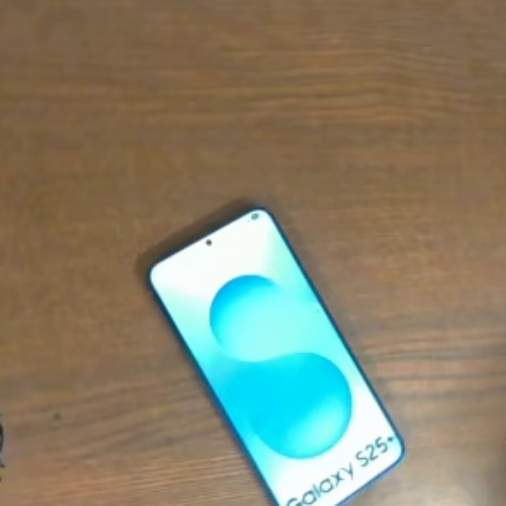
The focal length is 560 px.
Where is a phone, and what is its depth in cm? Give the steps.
Pixel: (310, 424)
Opposite edges: (202, 236), (351, 494)
Size in the image = √((351 - 202)² + (494 - 236)²) = 298 px
True size ≈ 15.7 cm
Depth = focal length · true size / size in the image = 560 · 15.7 / 298 = 29.5 cm
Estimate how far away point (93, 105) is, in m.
0.301
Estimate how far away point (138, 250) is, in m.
0.296
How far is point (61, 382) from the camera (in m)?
0.278
